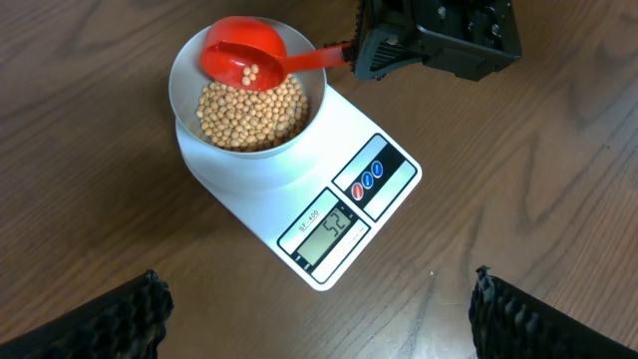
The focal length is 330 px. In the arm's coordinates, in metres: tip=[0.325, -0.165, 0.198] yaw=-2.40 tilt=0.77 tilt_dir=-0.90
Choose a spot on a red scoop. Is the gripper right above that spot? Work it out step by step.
Red scoop: at (244, 50)
Where the gripper would land: (304, 286)
Error right in the picture ≈ -0.050 m
Error up in the picture ≈ 0.166 m
Picture right, in the arm's axes = (cos(yaw), sin(yaw)) = (cos(-2.40), sin(-2.40)) = (-0.737, -0.675)
Picture up, in the arm's axes = (-sin(yaw), cos(yaw)) = (0.675, -0.737)
Move = error right × picture right + error up × picture up = -0.050 × (-0.737, -0.675) + 0.166 × (0.675, -0.737) = (0.149, -0.089) m
Goal = tip + move = (0.325, -0.165) + (0.149, -0.089) = (0.474, -0.254) m
Length of the move = √(0.149² + (-0.089)²) = 0.174 m
Lined up (within 0.02 m)? 0.174 ≥ 0.02, so no
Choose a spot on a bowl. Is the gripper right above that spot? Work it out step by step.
Bowl: at (249, 118)
Where the gripper would land: (304, 286)
Error right in the picture ≈ -0.051 m
Error up in the picture ≈ 0.136 m
Picture right, in the arm's axes = (cos(yaw), sin(yaw)) = (cos(-2.40), sin(-2.40)) = (-0.737, -0.675)
Picture up, in the arm's axes = (-sin(yaw), cos(yaw)) = (0.675, -0.737)
Move = error right × picture right + error up × picture up = -0.051 × (-0.737, -0.675) + 0.136 × (0.675, -0.737) = (0.129, -0.066) m
Goal = tip + move = (0.325, -0.165) + (0.129, -0.066) = (0.454, -0.231) m
Length of the move = √(0.129² + (-0.066)²) = 0.145 m
Lined up (within 0.02 m)? 0.145 ≥ 0.02, so no
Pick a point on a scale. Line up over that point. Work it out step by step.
Scale: at (343, 126)
Where the gripper would land: (304, 286)
Error right in the picture ≈ 0.033 m
Error up in the picture ≈ 0.146 m
Picture right, in the arm's axes = (cos(yaw), sin(yaw)) = (cos(-2.40), sin(-2.40)) = (-0.737, -0.675)
Picture up, in the arm's axes = (-sin(yaw), cos(yaw)) = (0.675, -0.737)
Move = error right × picture right + error up × picture up = 0.033 × (-0.737, -0.675) + 0.146 × (0.675, -0.737) = (0.074, -0.130) m
Goal = tip + move = (0.325, -0.165) + (0.074, -0.130) = (0.399, -0.295) m
Length of the move = √(0.074² + (-0.130)²) = 0.150 m
Lined up already (within 0.02 m)? 0.150 ≥ 0.02, so no
